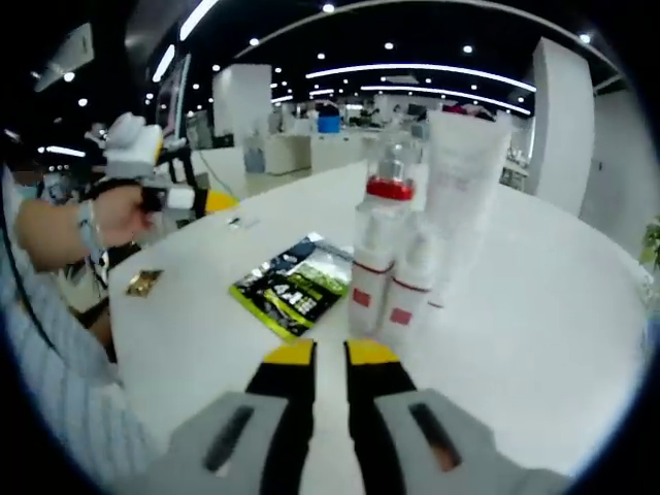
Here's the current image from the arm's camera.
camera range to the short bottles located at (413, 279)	127 mm
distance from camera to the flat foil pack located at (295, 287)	249 mm
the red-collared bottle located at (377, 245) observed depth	140 mm
